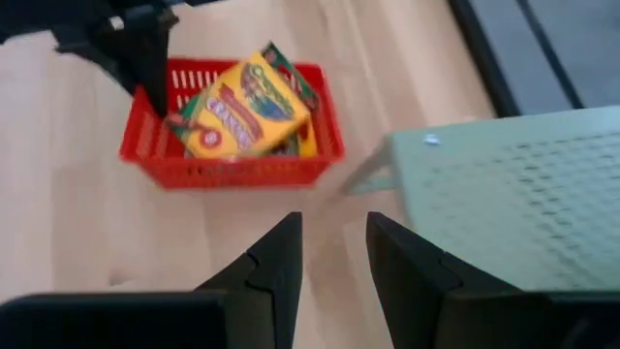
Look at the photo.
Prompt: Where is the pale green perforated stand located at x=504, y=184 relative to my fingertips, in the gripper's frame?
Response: right by 11.6 centimeters / down by 2.2 centimeters / forward by 9.3 centimeters

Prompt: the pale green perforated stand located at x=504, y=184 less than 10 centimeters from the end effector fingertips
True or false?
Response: false

